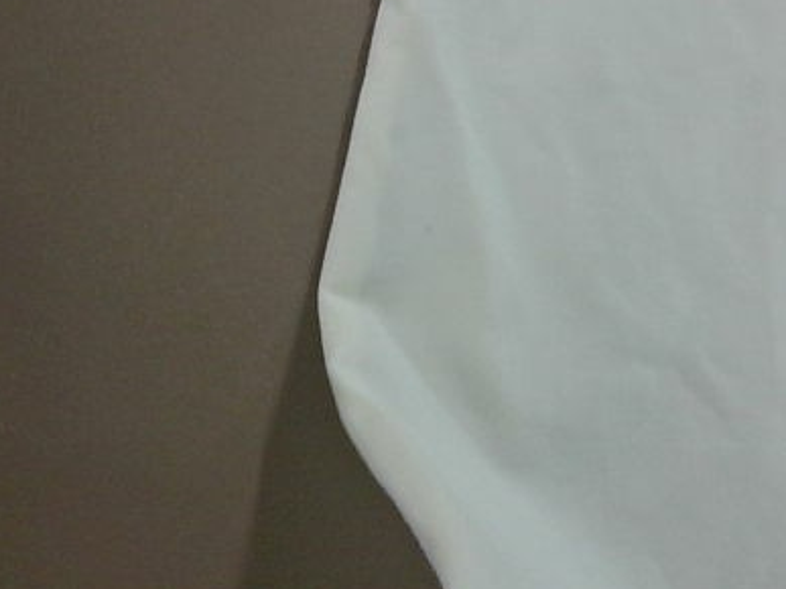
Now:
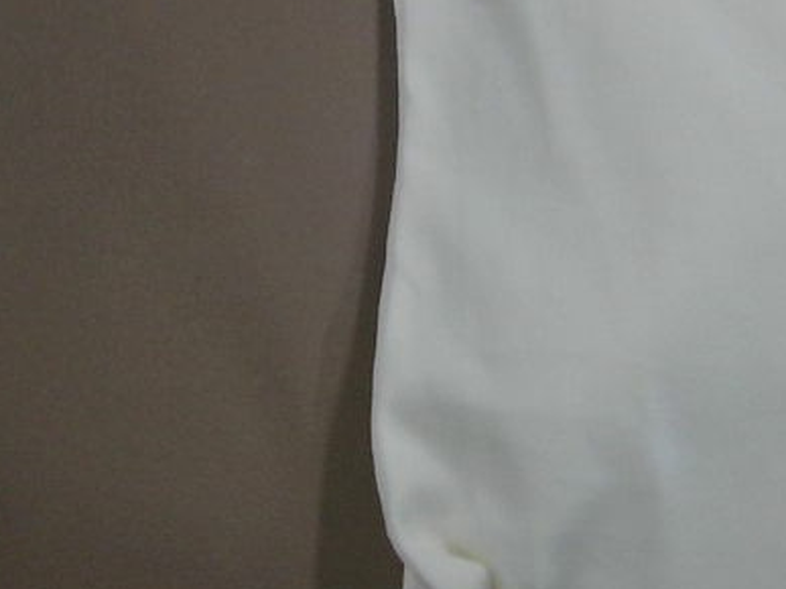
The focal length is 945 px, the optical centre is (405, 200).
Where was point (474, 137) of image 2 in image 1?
out of view
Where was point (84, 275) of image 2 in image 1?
out of view
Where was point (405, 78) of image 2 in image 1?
out of view
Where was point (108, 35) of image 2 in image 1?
out of view
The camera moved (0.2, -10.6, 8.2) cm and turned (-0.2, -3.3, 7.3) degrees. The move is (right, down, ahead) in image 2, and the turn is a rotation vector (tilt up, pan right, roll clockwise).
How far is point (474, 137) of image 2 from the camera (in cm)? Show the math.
In image 1: out of view, so can't triangulate
Estimated depth ~ 19.0 cm
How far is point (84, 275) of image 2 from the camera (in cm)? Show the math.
In image 1: out of view, so can't triangulate
Estimated depth ~ 17.1 cm
